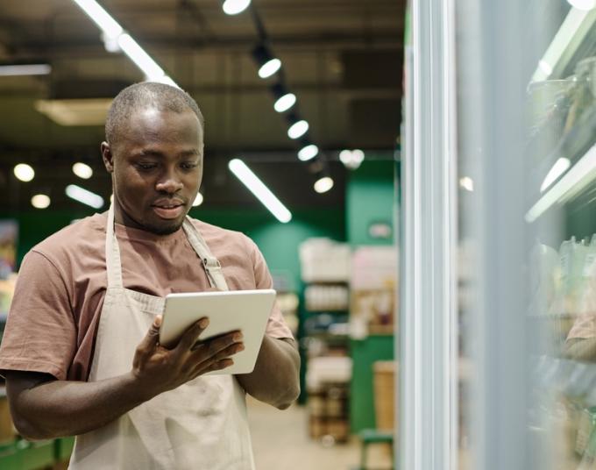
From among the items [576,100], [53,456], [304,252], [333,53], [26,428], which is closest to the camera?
[576,100]

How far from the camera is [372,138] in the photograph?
799 cm

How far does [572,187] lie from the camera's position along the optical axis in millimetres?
1042

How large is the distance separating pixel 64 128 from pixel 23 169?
129cm

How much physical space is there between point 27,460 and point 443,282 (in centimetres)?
365

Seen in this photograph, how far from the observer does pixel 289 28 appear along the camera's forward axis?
28.8 feet

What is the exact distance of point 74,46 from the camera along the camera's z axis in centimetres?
871

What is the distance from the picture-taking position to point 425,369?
6.18 ft

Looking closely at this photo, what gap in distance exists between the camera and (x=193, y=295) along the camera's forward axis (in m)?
1.23

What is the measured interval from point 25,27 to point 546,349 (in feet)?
28.7

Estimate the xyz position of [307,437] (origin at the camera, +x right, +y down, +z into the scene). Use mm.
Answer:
(118, 2594, 9516)

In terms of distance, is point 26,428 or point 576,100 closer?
point 576,100

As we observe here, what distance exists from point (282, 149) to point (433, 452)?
40.4 feet

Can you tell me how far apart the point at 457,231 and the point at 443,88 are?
430 millimetres

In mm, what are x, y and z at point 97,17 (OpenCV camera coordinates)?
(-1101, -1193, 4094)

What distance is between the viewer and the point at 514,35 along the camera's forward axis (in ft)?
2.54

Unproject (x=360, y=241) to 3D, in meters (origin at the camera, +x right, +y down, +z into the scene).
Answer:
(0.73, 0.08, 8.67)

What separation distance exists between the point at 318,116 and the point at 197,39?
13.5ft

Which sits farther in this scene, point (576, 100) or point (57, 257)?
point (57, 257)

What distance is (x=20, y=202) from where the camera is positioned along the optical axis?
14.3 metres

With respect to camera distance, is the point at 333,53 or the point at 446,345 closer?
the point at 446,345

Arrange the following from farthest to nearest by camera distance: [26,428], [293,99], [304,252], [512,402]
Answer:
1. [304,252]
2. [293,99]
3. [26,428]
4. [512,402]

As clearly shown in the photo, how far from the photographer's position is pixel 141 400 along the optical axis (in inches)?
52.8
